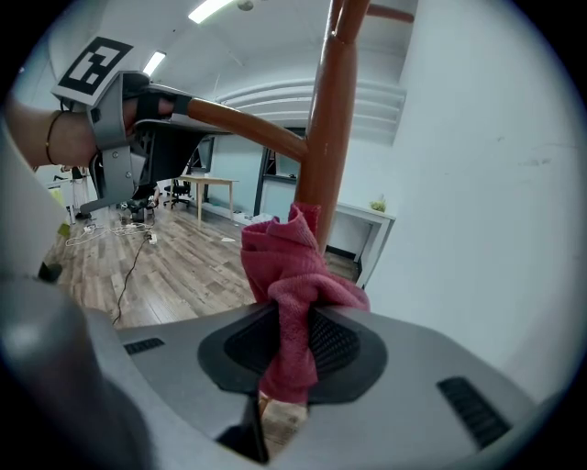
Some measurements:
which farther the pink cloth at (x=289, y=253) or the point at (x=254, y=216)	The point at (x=254, y=216).
the point at (x=179, y=245) to the pink cloth at (x=289, y=253) straight line	192.3 centimeters.
farther item, the point at (x=171, y=258) vs the point at (x=179, y=245)	The point at (x=179, y=245).
